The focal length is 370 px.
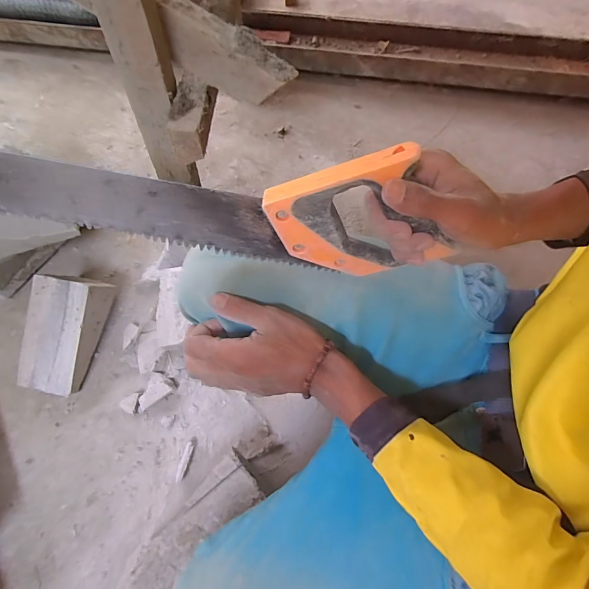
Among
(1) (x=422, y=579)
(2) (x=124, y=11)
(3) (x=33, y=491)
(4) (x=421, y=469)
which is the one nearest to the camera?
(4) (x=421, y=469)

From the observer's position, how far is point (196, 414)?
65.8cm

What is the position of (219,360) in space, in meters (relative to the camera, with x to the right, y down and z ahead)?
(-0.066, 0.057, 0.321)

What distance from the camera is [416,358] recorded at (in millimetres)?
380

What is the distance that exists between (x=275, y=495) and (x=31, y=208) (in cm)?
36.6

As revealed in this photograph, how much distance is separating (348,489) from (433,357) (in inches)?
6.36

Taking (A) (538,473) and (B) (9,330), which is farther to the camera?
(B) (9,330)

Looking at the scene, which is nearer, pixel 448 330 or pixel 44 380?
pixel 448 330

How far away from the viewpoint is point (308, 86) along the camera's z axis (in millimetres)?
915

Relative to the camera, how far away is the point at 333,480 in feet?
1.25

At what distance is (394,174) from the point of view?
263 mm

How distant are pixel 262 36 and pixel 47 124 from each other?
57.5 centimetres

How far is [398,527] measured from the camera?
1.164 feet

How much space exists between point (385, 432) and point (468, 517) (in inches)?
2.92

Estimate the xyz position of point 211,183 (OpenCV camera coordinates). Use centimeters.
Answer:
(-18.7, -25.1, 83.1)

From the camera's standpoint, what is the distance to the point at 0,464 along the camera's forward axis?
62.5 centimetres

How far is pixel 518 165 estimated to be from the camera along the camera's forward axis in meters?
0.80

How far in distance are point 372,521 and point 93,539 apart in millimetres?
485

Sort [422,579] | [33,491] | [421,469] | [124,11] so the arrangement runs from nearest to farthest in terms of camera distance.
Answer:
[421,469] < [422,579] < [124,11] < [33,491]

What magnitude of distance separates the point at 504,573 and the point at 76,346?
2.188 ft

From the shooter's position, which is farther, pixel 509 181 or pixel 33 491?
pixel 509 181

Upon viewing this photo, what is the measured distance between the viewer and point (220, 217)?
31.2 cm

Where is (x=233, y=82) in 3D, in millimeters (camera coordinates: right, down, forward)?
(-74, -259, 449)
